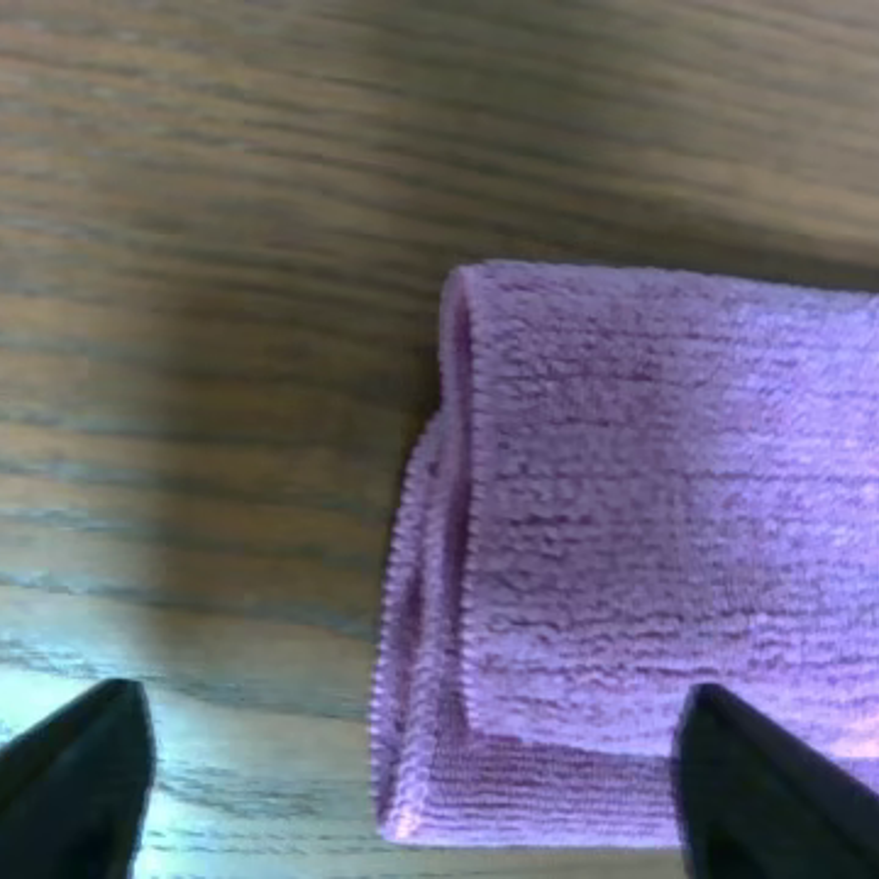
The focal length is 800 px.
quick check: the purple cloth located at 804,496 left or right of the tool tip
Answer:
right
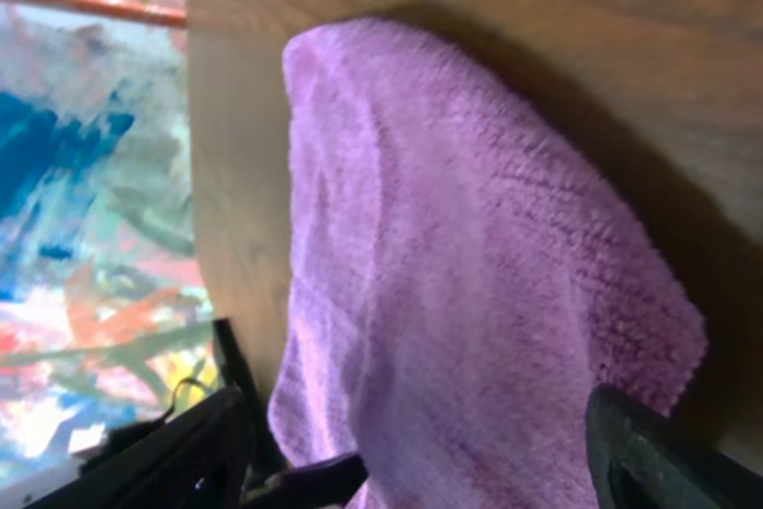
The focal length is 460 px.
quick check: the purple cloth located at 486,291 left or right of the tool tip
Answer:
right
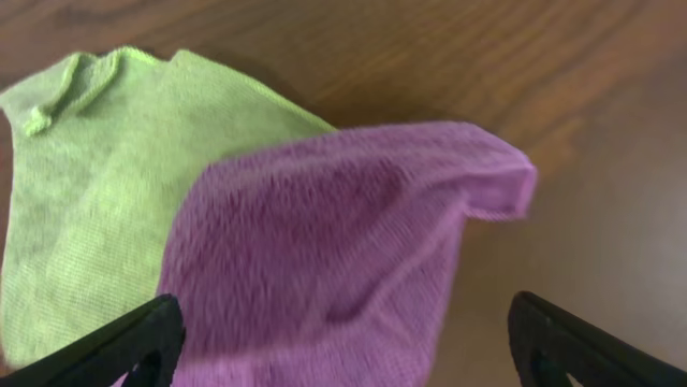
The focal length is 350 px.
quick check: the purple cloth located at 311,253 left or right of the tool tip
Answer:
left
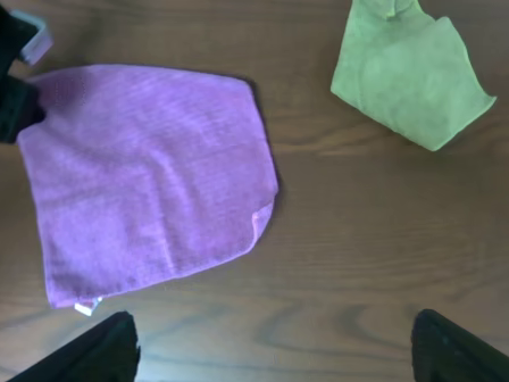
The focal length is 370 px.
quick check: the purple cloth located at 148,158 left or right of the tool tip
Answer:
left
